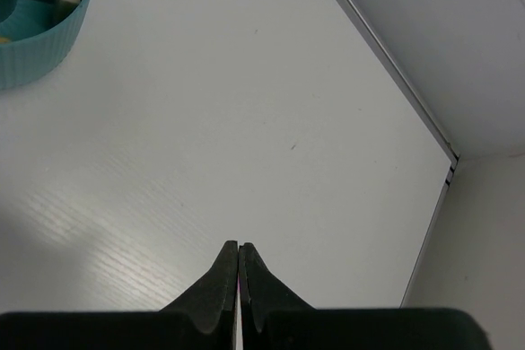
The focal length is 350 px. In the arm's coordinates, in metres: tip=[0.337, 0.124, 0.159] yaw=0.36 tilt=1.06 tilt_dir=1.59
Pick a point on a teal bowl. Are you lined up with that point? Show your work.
Teal bowl: pixel (13, 8)
Where the gripper would land if lowered vertically: (131, 243)
Error right in the image ≈ -0.094 m
Error up in the image ≈ 0.165 m
Image right, in the arm's axes = (cos(yaw), sin(yaw)) = (cos(0.36), sin(0.36)) = (0.936, 0.352)
Image up, in the arm's axes = (-sin(yaw), cos(yaw)) = (-0.352, 0.936)
Move = error right × image right + error up × image up = -0.094 × (0.936, 0.352) + 0.165 × (-0.352, 0.936) = (-0.146, 0.121) m
New position = tip + move = (0.337, 0.124) + (-0.146, 0.121) = (0.191, 0.245) m
Distance to move = √((-0.146)² + 0.121²) = 0.190 m
Lined up (within 0.02 m)? 0.190 ≥ 0.02, so no
